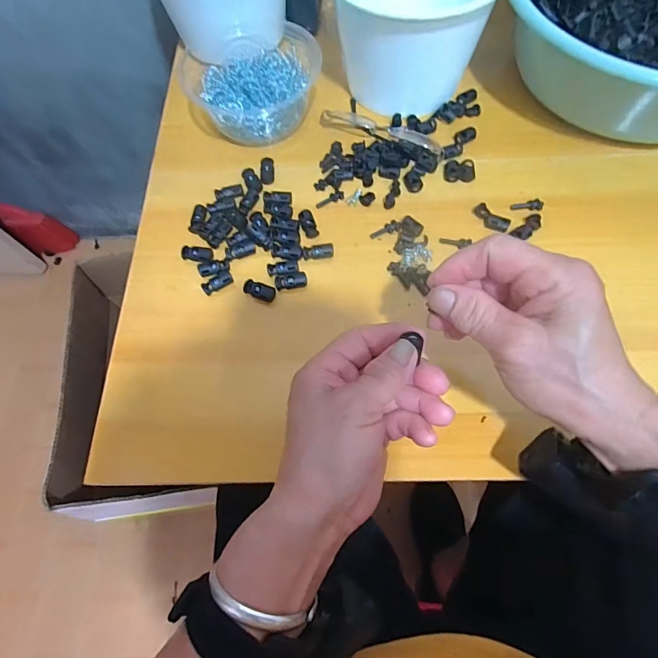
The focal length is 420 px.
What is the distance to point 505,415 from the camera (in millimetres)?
313

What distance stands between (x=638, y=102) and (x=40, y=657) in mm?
1135

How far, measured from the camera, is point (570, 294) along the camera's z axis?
19.5cm

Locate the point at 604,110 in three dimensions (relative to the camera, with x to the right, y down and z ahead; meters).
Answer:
(0.276, -0.219, 0.421)

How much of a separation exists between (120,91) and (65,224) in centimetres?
46.6

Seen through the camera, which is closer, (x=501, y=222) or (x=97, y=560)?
(x=501, y=222)

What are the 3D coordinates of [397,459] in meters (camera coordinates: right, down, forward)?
(0.051, 0.096, 0.309)

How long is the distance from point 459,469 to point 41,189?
108.2 cm

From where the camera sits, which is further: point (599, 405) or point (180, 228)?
point (180, 228)

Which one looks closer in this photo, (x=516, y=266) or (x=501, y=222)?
(x=516, y=266)

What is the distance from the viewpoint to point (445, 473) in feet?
0.991

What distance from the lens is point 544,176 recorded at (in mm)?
406

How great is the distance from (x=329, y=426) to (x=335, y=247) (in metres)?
0.207

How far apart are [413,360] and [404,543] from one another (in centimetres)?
63.2

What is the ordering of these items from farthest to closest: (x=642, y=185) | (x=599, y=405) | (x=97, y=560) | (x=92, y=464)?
(x=97, y=560)
(x=642, y=185)
(x=92, y=464)
(x=599, y=405)

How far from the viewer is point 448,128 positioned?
17.00 inches

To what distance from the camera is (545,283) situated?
0.656ft

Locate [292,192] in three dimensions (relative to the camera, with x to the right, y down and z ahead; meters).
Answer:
(-0.035, -0.132, 0.406)

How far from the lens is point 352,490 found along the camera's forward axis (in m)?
0.213

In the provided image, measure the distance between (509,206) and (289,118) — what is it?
0.750 ft

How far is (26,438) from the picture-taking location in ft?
2.739

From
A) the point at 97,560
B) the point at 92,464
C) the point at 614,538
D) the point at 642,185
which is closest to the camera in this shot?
the point at 92,464

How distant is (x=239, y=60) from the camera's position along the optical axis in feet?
1.458
